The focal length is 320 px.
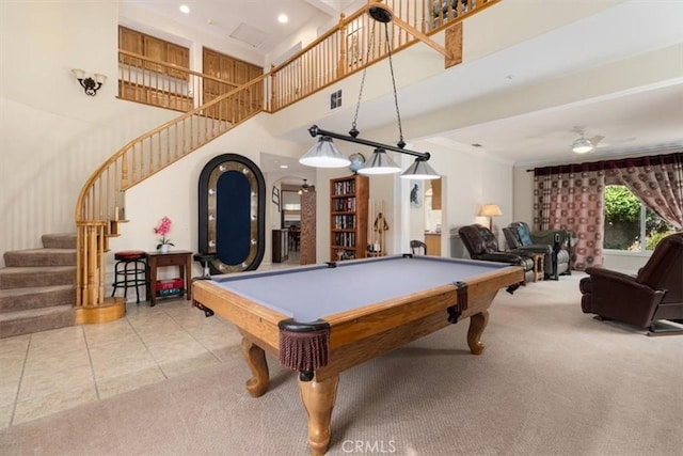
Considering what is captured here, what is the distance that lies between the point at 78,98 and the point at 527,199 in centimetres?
945

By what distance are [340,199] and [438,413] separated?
438 cm

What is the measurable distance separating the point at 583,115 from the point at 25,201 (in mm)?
7976

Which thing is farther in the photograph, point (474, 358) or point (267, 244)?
point (267, 244)

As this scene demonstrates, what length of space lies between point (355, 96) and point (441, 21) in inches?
51.6

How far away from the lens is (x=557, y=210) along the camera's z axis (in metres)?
7.52

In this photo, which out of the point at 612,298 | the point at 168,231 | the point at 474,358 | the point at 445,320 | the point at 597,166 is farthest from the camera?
the point at 597,166

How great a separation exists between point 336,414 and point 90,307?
3364 millimetres

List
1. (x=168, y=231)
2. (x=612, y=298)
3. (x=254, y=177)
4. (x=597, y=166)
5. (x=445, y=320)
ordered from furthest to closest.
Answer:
(x=597, y=166)
(x=254, y=177)
(x=168, y=231)
(x=612, y=298)
(x=445, y=320)

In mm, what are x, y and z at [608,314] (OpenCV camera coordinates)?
(3004, 971, 3551)

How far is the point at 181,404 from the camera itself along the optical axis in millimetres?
2004

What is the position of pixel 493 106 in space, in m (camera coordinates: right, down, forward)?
(1.89, -1.51, 3.93)

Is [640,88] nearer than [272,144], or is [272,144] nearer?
[640,88]

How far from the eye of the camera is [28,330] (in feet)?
10.7

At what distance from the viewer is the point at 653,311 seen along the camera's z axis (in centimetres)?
325

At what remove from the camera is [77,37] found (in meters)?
4.79

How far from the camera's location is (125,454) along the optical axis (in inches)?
61.6

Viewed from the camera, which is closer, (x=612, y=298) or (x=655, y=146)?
(x=612, y=298)

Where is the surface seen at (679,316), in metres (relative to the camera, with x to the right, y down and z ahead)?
(3.54, 0.93, 3.31)

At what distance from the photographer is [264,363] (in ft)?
7.00

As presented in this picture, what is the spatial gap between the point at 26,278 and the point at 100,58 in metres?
3.49

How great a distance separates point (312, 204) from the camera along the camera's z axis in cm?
818

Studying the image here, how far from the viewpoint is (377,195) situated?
548cm
